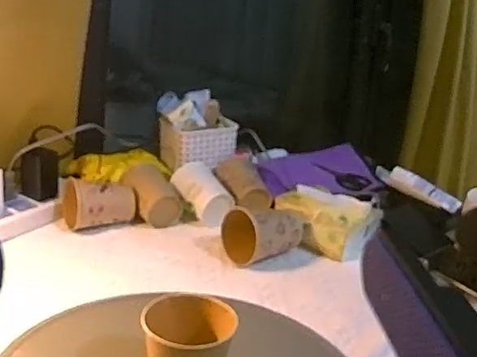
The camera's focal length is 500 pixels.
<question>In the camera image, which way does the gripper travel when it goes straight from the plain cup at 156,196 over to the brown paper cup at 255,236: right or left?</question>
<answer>Right.</answer>
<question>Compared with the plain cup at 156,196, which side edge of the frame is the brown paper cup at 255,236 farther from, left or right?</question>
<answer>Left.</answer>
